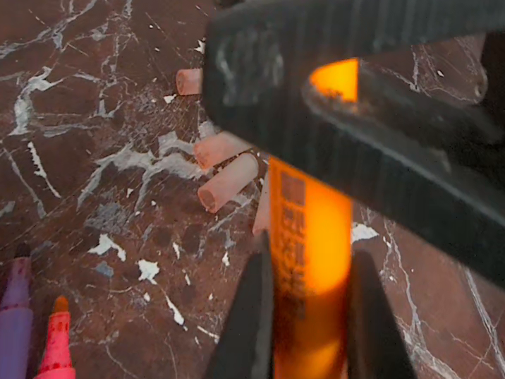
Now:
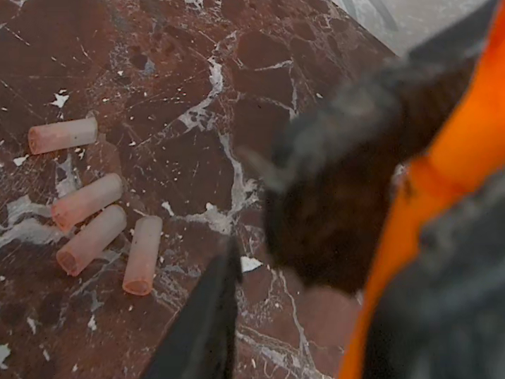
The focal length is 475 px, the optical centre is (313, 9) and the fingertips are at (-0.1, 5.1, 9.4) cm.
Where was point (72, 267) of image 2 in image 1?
[210, 204]
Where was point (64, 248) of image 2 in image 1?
[204, 185]
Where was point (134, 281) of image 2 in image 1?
[263, 228]
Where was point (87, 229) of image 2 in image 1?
[224, 171]
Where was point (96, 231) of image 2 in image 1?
[232, 175]
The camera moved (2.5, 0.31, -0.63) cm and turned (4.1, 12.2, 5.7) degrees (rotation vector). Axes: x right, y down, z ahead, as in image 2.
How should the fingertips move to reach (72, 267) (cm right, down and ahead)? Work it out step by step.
Same point in image 1: (210, 204)
Lens distortion: small
Without the rotation = (210, 204) rotated by (-4.1, -12.2, -5.7) degrees = (116, 276)
Shift in x = 116 - 72 = 44 px
Pixels from centre = 116 - 313 = -197 px
Depth = (focal length · move right - pixels from centre · move ahead) / shift = (475 · 2.5 - (-197) · (-0.63)) / 44 = (1187.5 - 124.11) / 44 = 1063.39 / 44 = 24.2 cm
Right of the camera ≈ -12.3 cm
Down from the camera ≈ 12.2 cm
From the fingertips = (right, down, depth) - fingertips = (-12.3, 12.2, 24.2) - (-0.1, 5.1, 9.4) = (-12.2, 7.1, 14.8) cm
Between the fingers? no
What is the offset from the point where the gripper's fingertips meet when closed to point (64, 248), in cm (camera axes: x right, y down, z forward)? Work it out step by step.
Same point in image 1: (204, 185)
Lens distortion: small
Without the rotation = (204, 185) rotated by (-4.1, -12.2, -5.7) degrees = (107, 256)
Shift in x = 107 - 64 = 43 px
Pixels from centre = 107 - 313 = -206 px
Depth = (focal length · move right - pixels from centre · move ahead) / shift = (475 · 2.5 - (-206) · (-0.63)) / 43 = (1187.5 - 129.78) / 43 = 1057.72 / 43 = 24.6 cm
Right of the camera ≈ -12.9 cm
Down from the camera ≈ 11.6 cm
From the fingertips = (right, down, depth) - fingertips = (-12.9, 11.6, 24.6) - (-0.1, 5.1, 9.4) = (-12.8, 6.5, 15.2) cm
Between the fingers? no
